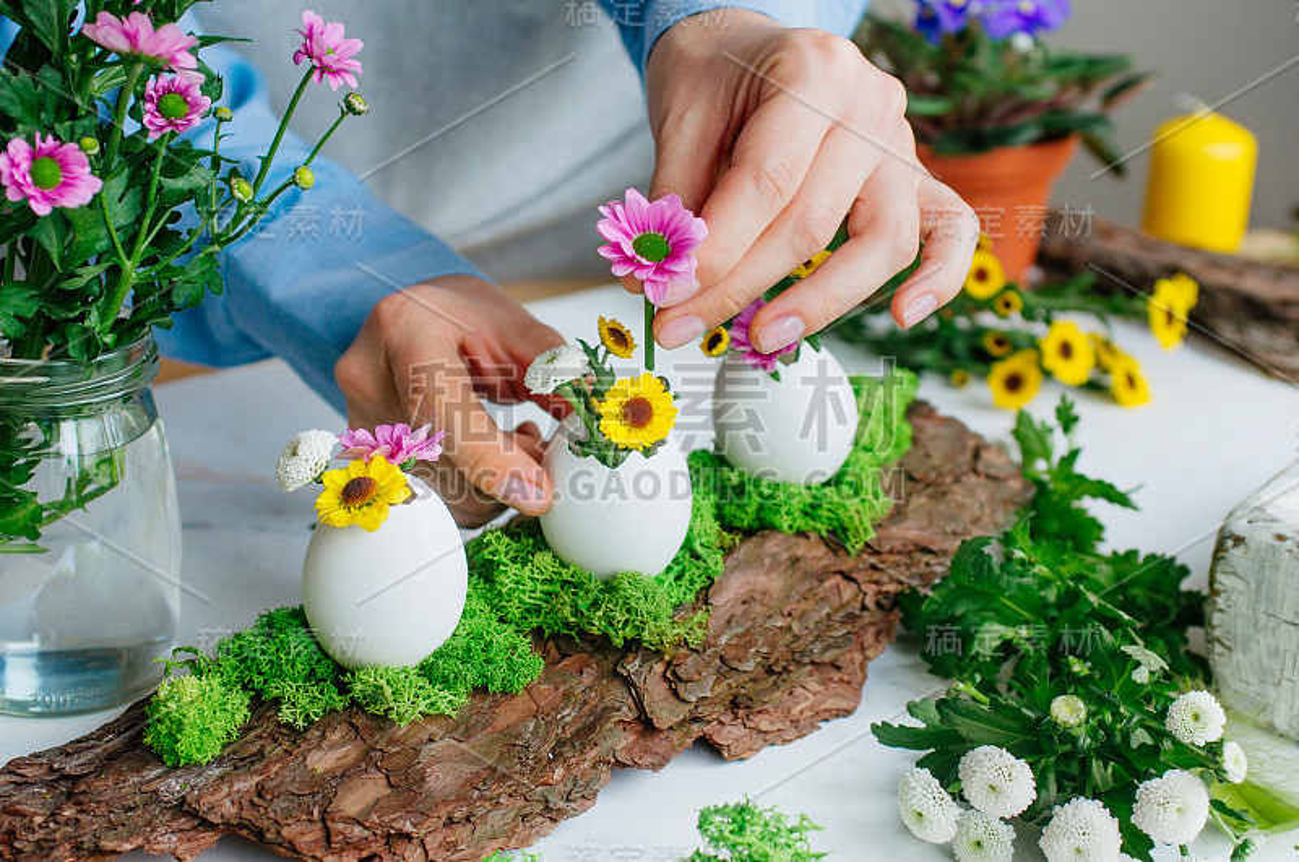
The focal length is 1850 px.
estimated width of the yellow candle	5.4 cm
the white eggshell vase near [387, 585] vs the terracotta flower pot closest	The white eggshell vase
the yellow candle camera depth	97.4 cm
